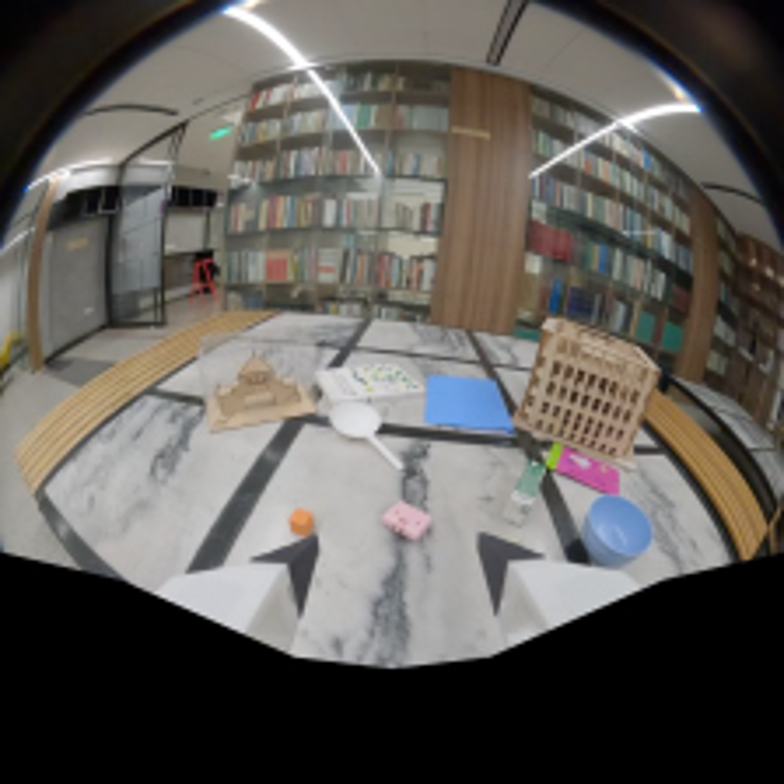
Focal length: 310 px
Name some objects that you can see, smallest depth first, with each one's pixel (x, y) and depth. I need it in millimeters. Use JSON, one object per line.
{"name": "blue bowl", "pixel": [614, 533], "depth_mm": 399}
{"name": "orange cube", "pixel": [302, 523], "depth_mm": 405}
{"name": "pink block", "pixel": [404, 519], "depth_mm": 446}
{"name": "green bottle", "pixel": [523, 498], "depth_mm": 450}
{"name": "pink card", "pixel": [586, 470], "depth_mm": 591}
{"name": "wooden basket", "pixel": [589, 390], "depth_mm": 638}
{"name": "white ladle", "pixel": [348, 418], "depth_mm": 713}
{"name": "wooden building model", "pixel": [257, 397], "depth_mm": 720}
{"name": "blue folder", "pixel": [477, 404], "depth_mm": 854}

